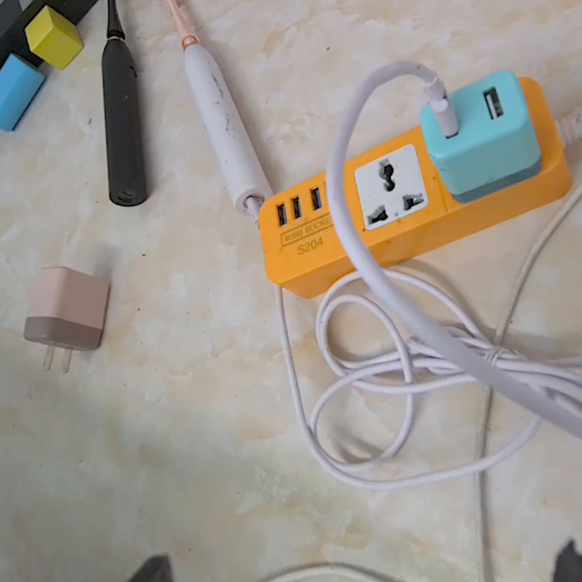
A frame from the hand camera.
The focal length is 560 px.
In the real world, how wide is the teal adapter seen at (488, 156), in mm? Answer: Roughly 39mm.
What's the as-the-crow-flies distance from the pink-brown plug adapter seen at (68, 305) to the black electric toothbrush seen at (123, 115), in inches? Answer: Roughly 5.2in.
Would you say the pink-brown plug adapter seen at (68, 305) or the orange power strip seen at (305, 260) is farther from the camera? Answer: The pink-brown plug adapter.
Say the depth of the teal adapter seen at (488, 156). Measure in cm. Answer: Roughly 21.8cm.
